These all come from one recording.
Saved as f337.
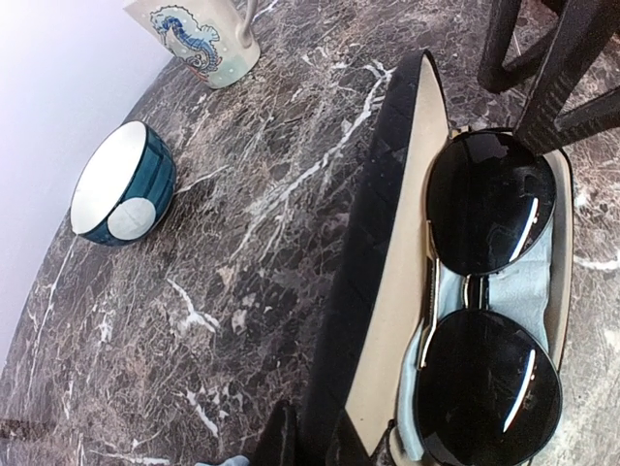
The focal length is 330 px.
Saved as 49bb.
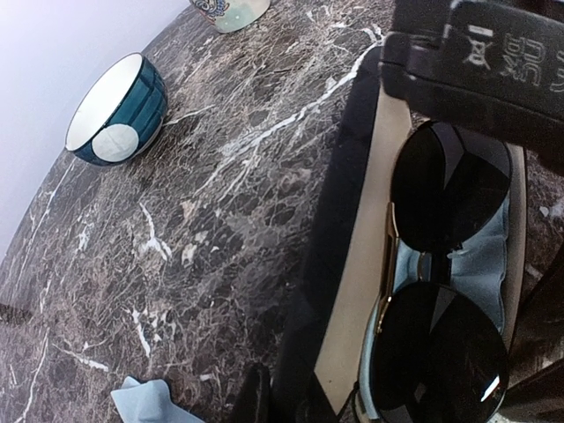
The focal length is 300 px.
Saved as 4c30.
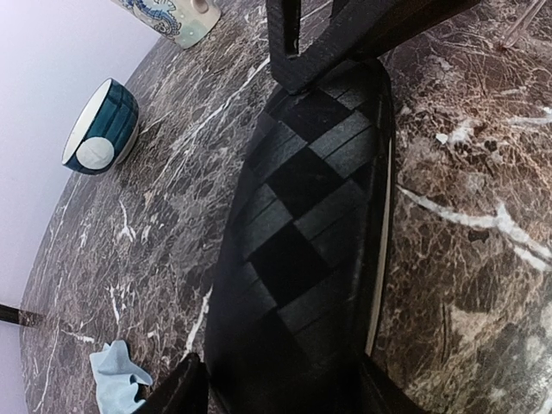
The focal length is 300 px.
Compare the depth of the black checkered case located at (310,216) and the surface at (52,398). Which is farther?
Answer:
the surface at (52,398)
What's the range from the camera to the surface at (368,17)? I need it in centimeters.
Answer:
6.2 cm
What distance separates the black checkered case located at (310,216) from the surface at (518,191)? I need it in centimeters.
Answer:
8.5 cm
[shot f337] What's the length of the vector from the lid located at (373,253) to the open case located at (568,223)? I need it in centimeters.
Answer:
9.3 cm
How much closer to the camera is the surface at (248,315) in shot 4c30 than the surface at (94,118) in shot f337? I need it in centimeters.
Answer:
32.6 cm
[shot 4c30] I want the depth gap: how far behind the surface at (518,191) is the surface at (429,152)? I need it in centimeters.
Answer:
2.9 cm
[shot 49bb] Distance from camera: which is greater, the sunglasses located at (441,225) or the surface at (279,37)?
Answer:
the surface at (279,37)
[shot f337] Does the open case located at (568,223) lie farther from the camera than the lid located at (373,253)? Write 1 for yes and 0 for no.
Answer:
1
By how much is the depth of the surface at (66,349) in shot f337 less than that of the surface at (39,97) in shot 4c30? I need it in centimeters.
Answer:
11.0 cm
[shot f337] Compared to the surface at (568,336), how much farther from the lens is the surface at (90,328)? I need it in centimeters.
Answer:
15.8 cm
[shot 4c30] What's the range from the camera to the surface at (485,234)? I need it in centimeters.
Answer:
9.1 cm
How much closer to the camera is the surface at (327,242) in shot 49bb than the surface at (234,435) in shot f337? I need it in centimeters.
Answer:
10.1 cm
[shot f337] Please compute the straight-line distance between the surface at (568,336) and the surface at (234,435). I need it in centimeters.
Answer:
19.8 cm
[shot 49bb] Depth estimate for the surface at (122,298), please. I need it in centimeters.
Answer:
21.5 cm
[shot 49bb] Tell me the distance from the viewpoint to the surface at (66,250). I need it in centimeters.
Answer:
28.5 cm
